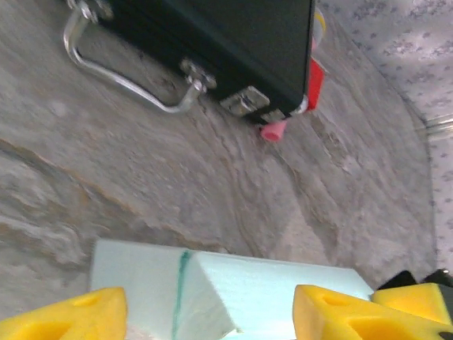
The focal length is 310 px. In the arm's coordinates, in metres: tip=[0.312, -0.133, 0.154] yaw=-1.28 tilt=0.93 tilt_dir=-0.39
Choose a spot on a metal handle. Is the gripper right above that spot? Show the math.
Metal handle: at (86, 12)
Going straight down, the gripper lands at: (69, 279)
Error right in the picture: about -0.016 m (as if seen from straight overhead; perspective puts the point's pixel right of the landing spot)
Error up in the picture: about 0.168 m
Picture right, in the arm's axes = (cos(yaw), sin(yaw)) = (cos(-1.28), sin(-1.28)) = (0.287, -0.958)
Picture up, in the arm's axes = (-sin(yaw), cos(yaw)) = (0.958, 0.287)
Move = error right * picture right + error up * picture up = -0.016 * (0.287, -0.958) + 0.168 * (0.958, 0.287) = (0.156, 0.064) m
Target = tip + move = (0.312, -0.133) + (0.156, 0.064) = (0.468, -0.069) m
Distance to move = sqrt(0.156^2 + 0.064^2) = 0.169 m
Lined up (within 0.02 m)? 0.169 >= 0.02, so no
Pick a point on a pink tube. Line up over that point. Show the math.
Pink tube: at (273, 131)
Going straight down, the gripper lands at: (69, 279)
Error right in the picture: about 0.184 m
Error up in the picture: about 0.141 m
Picture right, in the arm's axes = (cos(yaw), sin(yaw)) = (cos(-1.28), sin(-1.28)) = (0.287, -0.958)
Picture up, in the arm's axes = (-sin(yaw), cos(yaw)) = (0.958, 0.287)
Move = error right * picture right + error up * picture up = 0.184 * (0.287, -0.958) + 0.141 * (0.958, 0.287) = (0.188, -0.136) m
Target = tip + move = (0.312, -0.133) + (0.188, -0.136) = (0.500, -0.269) m
Distance to move = sqrt(0.188^2 + (-0.136)^2) = 0.232 m
Lined up before moving (within 0.02 m)? 0.232 >= 0.02, so no
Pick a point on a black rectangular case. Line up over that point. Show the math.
Black rectangular case: at (248, 43)
Going straight down, the gripper lands at: (69, 279)
Error right in the picture: about 0.098 m
Error up in the picture: about 0.176 m
Picture right, in the arm's axes = (cos(yaw), sin(yaw)) = (cos(-1.28), sin(-1.28)) = (0.287, -0.958)
Picture up, in the arm's axes = (-sin(yaw), cos(yaw)) = (0.958, 0.287)
Move = error right * picture right + error up * picture up = 0.098 * (0.287, -0.958) + 0.176 * (0.958, 0.287) = (0.197, -0.043) m
Target = tip + move = (0.312, -0.133) + (0.197, -0.043) = (0.509, -0.176) m
Distance to move = sqrt(0.197^2 + (-0.043)^2) = 0.202 m
Lined up before moving (within 0.02 m)? 0.202 >= 0.02, so no
